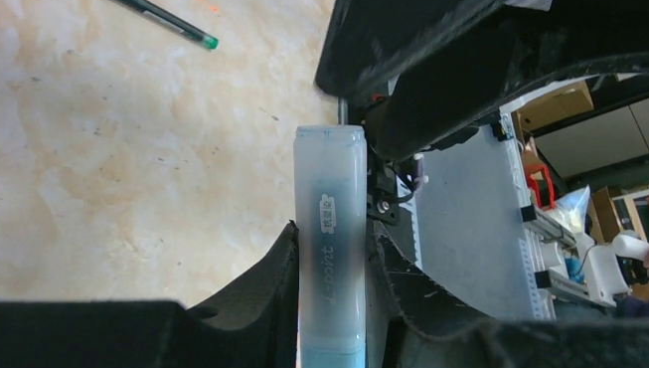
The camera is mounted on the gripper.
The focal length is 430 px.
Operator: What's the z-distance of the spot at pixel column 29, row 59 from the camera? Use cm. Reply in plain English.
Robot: Along the camera's viewing axis, the spot at pixel column 29, row 59 is 24.2 cm out.
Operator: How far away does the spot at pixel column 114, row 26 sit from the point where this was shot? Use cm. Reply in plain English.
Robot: The distance from the camera to the spot at pixel column 114, row 26 is 28.8 cm.
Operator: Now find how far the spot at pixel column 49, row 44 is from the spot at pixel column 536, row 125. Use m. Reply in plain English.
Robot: Measured in 3D, the distance from the spot at pixel column 536, row 125 to the spot at pixel column 49, row 44 is 4.274 m.
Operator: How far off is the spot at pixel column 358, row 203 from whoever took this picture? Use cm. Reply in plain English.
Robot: The camera is separated from the spot at pixel column 358, row 203 by 13.9 cm.
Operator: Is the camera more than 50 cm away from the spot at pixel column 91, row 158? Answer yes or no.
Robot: no
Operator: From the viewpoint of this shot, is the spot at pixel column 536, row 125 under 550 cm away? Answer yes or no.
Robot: yes
